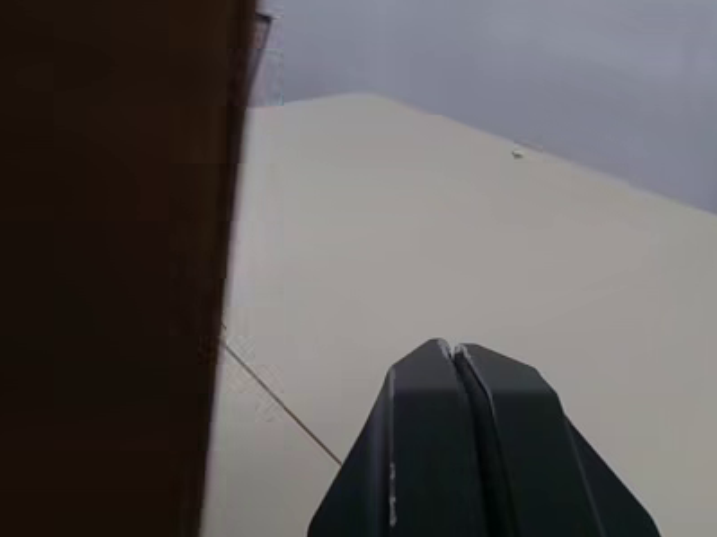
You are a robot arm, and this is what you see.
Input: What is the distance between the camera and the surface at [345, 498], in m?
Output: I'd estimate 0.066 meters.
Input: What is the distance between the camera and the surface at [484, 367], in m?
Output: I'd estimate 0.079 meters.
Input: What is the distance between the camera and the surface at [685, 31], in m?
Output: I'd estimate 0.597 meters.
Input: What is the distance between the camera and the surface at [33, 94], in m?
Output: I'd estimate 0.049 meters.
Input: What is the distance between the camera and the surface at [423, 492], in m?
Output: I'd estimate 0.062 meters.
